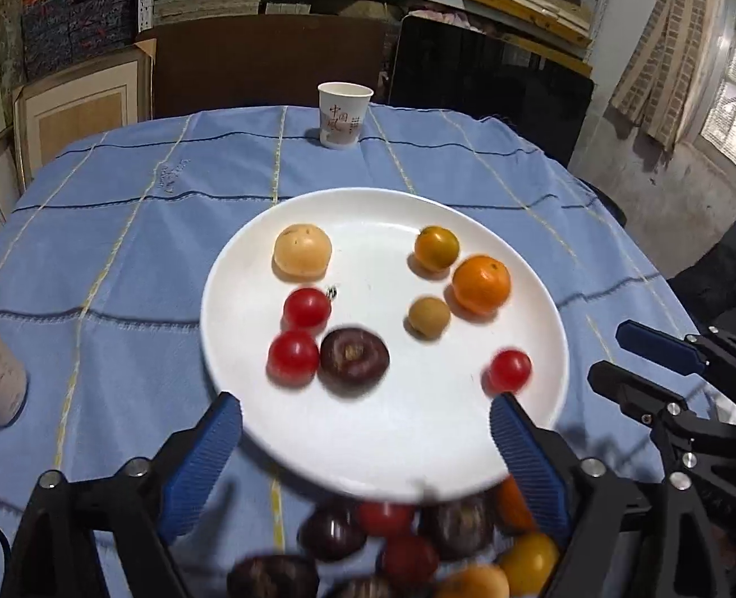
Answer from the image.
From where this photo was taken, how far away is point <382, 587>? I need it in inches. 4.9
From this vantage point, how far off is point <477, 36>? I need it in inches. 37.3
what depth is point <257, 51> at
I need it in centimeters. 92.0
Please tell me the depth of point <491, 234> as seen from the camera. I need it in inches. 11.6
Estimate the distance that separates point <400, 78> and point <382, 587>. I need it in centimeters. 132.4
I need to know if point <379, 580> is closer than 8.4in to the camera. yep
